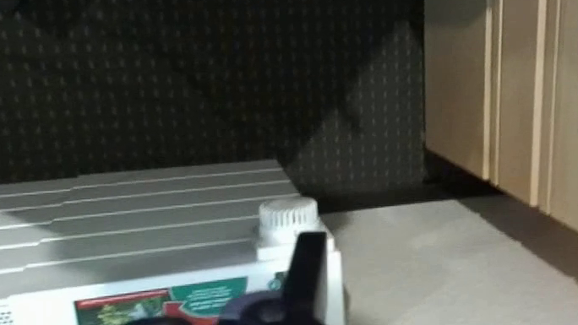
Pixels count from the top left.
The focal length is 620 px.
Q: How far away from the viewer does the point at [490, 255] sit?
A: 34.7 inches.
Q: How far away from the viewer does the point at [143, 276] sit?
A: 24.1 inches.
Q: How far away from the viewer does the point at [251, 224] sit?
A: 29.3 inches.
